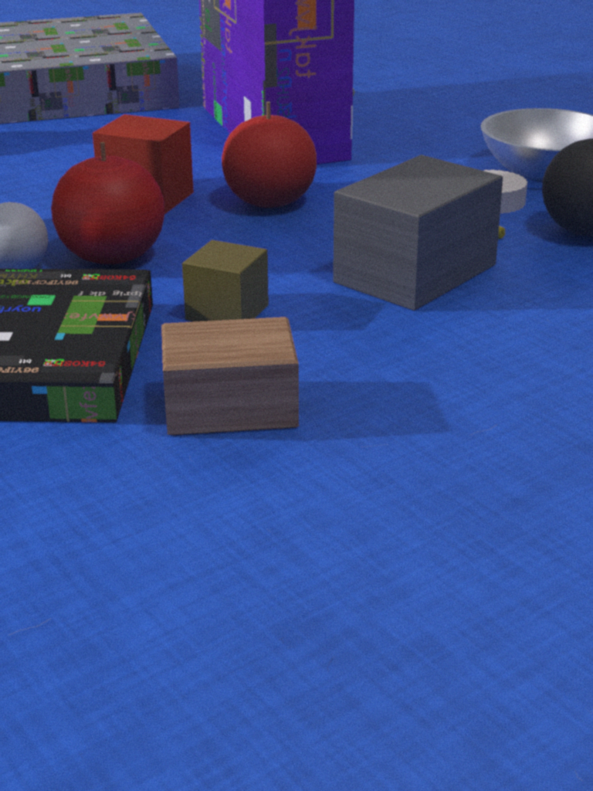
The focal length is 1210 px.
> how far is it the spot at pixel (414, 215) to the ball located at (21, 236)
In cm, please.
Straight line: 21.3 centimetres.
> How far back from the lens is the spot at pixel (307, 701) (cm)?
Depth: 39.1 centimetres.
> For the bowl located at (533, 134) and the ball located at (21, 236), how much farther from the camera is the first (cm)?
Estimated 18.9 centimetres.
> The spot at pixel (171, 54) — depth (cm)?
Maybe 93.7 centimetres.
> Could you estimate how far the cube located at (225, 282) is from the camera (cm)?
About 60.8 centimetres.
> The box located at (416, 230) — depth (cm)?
The camera is 61.5 centimetres from the box located at (416, 230).
